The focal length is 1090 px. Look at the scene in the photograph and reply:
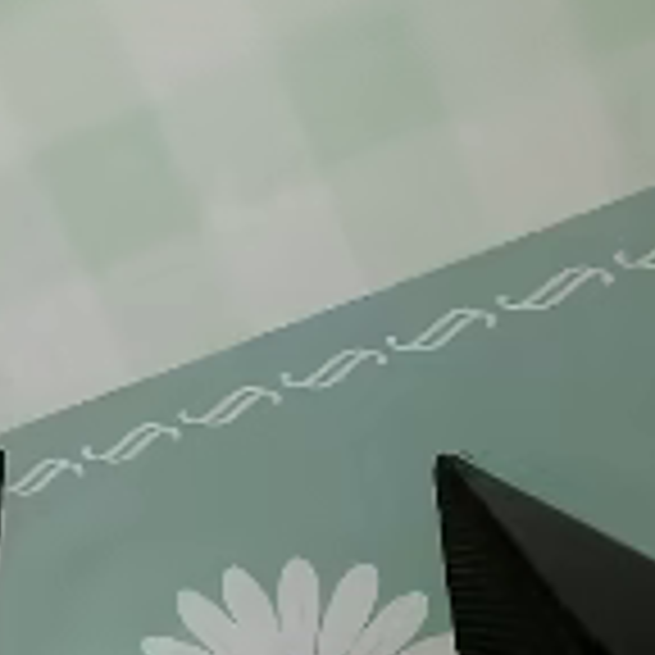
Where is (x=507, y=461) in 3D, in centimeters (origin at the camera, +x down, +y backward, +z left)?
(4.1, -34.1, -5.5)

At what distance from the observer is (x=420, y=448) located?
34.1 cm

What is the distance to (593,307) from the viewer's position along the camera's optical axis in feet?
1.067

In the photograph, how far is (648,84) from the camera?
1.005 feet

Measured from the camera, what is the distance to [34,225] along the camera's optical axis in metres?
0.327

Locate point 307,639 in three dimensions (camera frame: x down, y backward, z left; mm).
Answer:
(104, -364, 7)

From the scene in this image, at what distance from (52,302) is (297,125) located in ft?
0.308

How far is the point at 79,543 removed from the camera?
0.359 m

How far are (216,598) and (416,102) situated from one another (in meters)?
0.173

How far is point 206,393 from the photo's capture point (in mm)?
340

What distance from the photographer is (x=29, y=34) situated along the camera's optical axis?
310 mm

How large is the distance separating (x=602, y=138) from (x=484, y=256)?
0.151 ft

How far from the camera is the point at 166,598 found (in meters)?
0.363

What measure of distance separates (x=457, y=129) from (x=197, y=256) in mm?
84

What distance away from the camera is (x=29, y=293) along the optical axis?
0.333 metres

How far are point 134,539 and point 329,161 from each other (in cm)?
14.0

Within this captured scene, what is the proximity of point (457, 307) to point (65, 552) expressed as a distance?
153mm

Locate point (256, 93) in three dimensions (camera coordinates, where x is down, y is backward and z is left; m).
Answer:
(-0.067, -0.312, 0.020)
